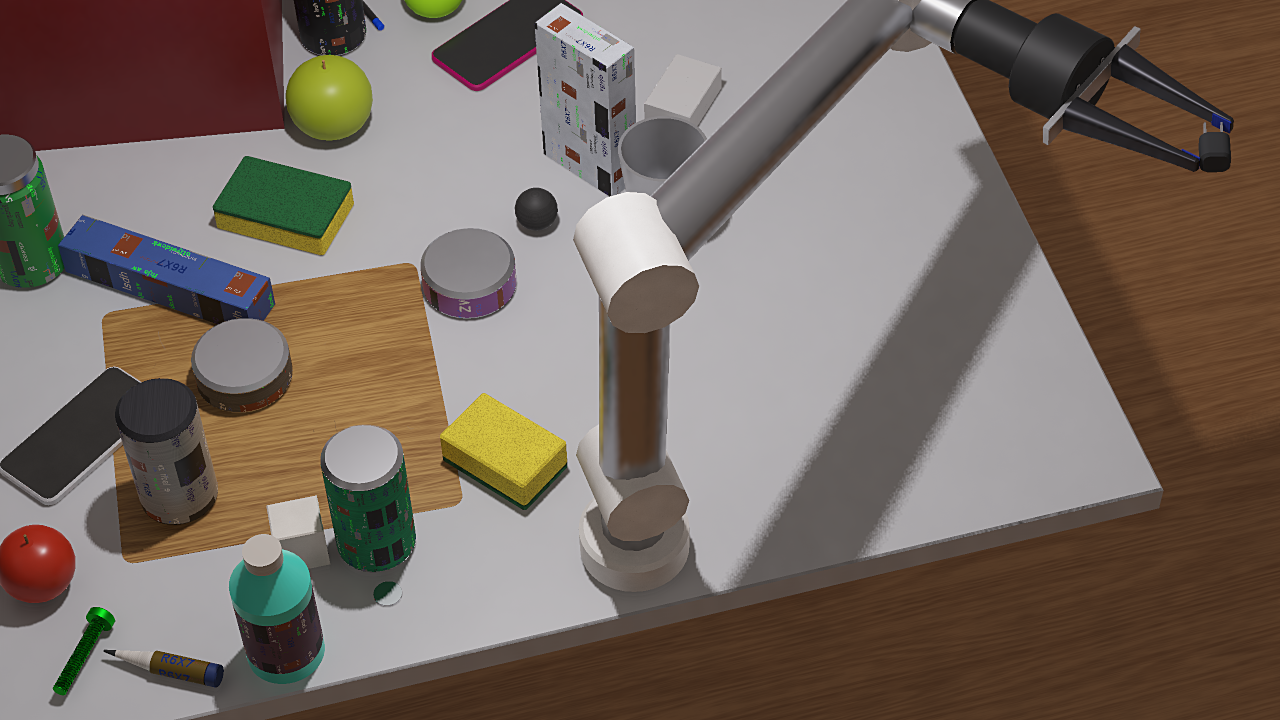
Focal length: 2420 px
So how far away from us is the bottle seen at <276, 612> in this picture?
1.85 meters
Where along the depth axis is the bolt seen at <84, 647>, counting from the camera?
1.94 meters
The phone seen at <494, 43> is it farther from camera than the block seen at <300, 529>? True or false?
true
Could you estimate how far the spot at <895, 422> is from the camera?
2.09 meters
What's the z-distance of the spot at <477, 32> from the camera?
2.39 meters
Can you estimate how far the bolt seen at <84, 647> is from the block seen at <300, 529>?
0.19 meters
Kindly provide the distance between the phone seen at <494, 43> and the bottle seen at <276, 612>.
0.75 meters
